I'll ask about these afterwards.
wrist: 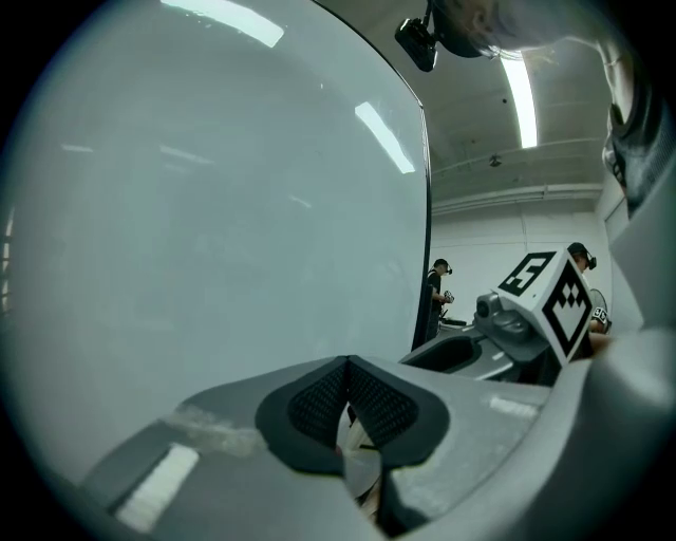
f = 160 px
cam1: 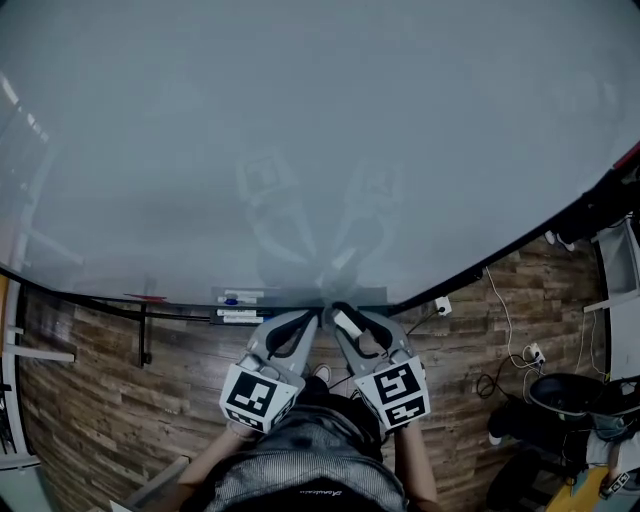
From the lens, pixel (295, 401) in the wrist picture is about 5.6 cm away.
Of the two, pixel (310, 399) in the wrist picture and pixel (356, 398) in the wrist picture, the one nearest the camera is pixel (310, 399) in the wrist picture.
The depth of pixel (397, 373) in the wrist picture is 7.3 cm.
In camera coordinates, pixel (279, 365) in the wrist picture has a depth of 12.6 cm.
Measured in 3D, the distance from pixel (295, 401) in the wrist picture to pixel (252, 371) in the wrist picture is 8.1 cm.
